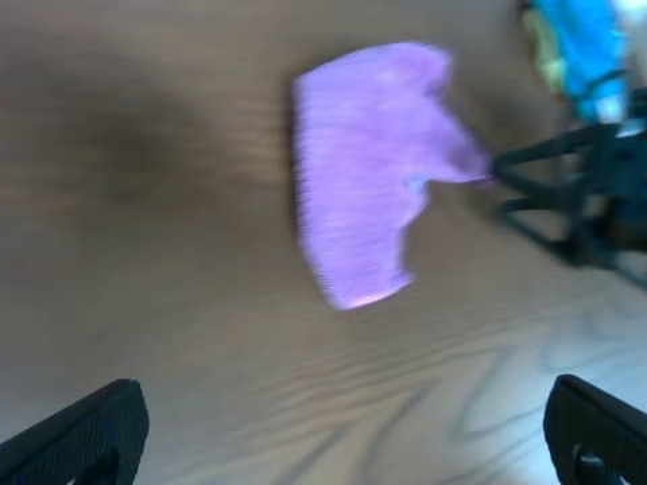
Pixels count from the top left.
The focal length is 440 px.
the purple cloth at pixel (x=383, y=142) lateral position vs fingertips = 36mm right
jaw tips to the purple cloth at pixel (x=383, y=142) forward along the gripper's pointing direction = 278mm
